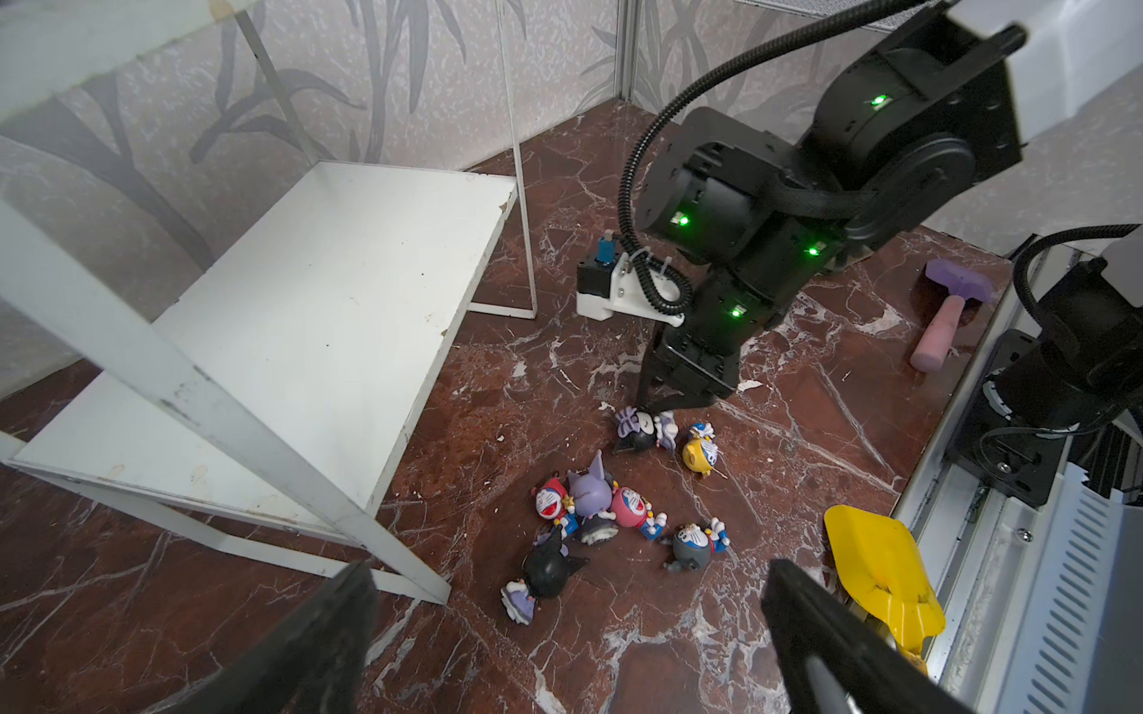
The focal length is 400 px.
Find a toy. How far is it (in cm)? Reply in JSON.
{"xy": [549, 566], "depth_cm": 29.4}
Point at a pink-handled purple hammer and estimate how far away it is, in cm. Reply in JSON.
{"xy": [966, 284], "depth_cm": 47.7}
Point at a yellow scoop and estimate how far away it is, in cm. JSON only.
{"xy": [883, 576], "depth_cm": 29.1}
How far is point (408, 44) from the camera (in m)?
0.57
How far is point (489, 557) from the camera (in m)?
0.33
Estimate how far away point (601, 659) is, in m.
0.29
